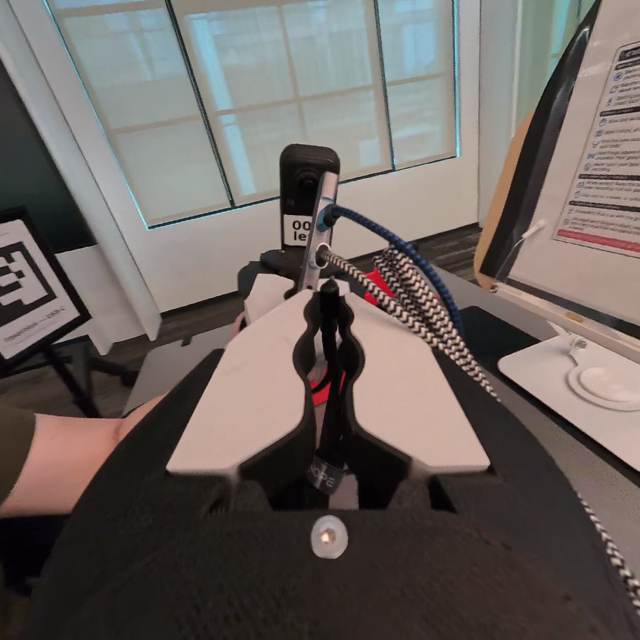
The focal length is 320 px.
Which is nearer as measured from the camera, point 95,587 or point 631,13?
point 95,587

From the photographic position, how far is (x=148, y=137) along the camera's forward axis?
97.14 inches

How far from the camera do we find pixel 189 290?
291.0 cm

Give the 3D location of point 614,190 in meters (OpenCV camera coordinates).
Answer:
(0.282, -0.124, 0.293)

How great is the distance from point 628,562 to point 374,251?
313.3 cm

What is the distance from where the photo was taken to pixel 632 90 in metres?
0.28

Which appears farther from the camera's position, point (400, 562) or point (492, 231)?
point (492, 231)

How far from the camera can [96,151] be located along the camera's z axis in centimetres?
235.9

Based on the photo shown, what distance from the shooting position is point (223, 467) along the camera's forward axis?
2.59 inches

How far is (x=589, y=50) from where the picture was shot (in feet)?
1.01

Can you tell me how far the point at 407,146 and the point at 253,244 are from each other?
1.72 m

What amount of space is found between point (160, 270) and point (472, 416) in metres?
3.07

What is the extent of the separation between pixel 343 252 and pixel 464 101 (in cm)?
177.7

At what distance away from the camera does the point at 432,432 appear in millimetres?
71

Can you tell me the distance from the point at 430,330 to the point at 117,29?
3173 mm

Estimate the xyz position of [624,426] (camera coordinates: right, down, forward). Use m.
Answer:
(0.345, 0.120, 0.352)

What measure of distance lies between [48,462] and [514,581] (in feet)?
1.50

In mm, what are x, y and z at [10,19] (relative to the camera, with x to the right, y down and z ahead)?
(-1788, -1744, 1921)

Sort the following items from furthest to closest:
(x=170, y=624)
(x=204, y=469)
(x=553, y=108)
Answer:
(x=553, y=108)
(x=204, y=469)
(x=170, y=624)

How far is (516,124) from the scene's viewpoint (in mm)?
2672

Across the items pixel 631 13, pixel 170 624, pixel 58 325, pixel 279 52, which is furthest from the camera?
pixel 279 52

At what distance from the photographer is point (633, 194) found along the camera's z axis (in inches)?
10.95

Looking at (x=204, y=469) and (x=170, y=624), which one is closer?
(x=170, y=624)
